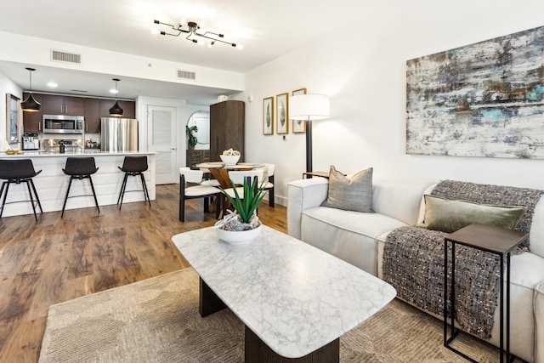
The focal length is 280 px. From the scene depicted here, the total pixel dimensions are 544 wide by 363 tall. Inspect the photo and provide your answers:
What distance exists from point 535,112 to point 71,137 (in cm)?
874

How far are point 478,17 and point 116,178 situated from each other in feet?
17.5

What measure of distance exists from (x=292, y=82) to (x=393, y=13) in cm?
186

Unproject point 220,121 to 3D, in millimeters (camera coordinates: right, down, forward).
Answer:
(-1111, -1304, 6129)

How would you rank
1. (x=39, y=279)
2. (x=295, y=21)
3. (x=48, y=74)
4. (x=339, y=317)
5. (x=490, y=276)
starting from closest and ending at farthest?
(x=339, y=317) < (x=490, y=276) < (x=39, y=279) < (x=295, y=21) < (x=48, y=74)

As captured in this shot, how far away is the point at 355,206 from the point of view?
2691mm

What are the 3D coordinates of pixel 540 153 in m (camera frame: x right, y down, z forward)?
(1.98, -0.21, 2.09)

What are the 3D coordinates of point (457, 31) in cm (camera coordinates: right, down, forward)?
(165, -133, 252)

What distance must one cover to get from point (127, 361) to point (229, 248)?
0.74 meters

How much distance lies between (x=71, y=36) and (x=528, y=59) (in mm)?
5201

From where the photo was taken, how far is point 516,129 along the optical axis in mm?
2191

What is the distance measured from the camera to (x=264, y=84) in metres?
5.36

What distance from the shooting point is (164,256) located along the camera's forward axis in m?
2.75

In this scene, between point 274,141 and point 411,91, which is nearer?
point 411,91

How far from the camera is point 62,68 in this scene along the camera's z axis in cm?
432

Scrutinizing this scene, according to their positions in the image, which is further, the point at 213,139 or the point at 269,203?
the point at 213,139

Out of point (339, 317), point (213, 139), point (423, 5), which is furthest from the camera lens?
point (213, 139)

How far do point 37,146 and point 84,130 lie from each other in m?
1.06

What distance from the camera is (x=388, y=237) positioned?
2010mm

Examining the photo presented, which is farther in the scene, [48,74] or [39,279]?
[48,74]

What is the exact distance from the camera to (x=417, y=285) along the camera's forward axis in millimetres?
1785

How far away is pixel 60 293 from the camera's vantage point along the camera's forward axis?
2059mm

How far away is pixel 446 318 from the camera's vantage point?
1.63 meters
